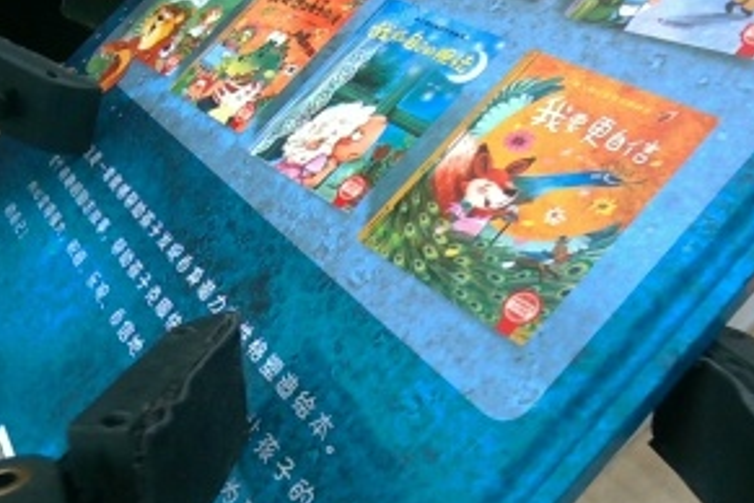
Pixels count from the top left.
Can you tell whether the book at <501, 224> is broader than 0.1 meters? Yes or no?
no
